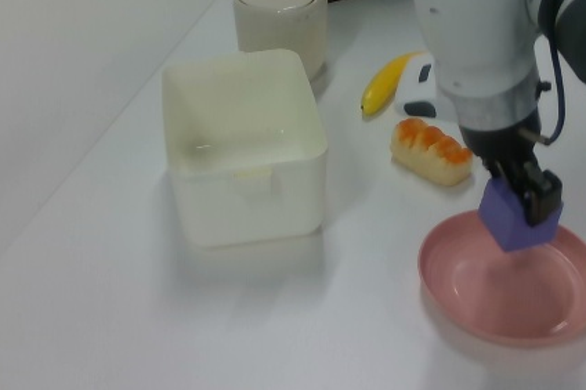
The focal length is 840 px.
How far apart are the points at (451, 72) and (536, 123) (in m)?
0.121
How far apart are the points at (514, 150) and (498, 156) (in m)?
0.017
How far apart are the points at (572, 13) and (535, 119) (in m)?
0.165
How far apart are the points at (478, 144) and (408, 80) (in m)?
0.089
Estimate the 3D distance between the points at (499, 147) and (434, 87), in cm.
8.6
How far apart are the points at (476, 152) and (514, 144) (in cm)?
4.0
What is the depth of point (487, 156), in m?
0.799
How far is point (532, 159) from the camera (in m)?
0.802
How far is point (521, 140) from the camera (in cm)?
77.8
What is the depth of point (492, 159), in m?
0.799
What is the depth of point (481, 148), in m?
0.793
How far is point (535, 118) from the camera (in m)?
0.779
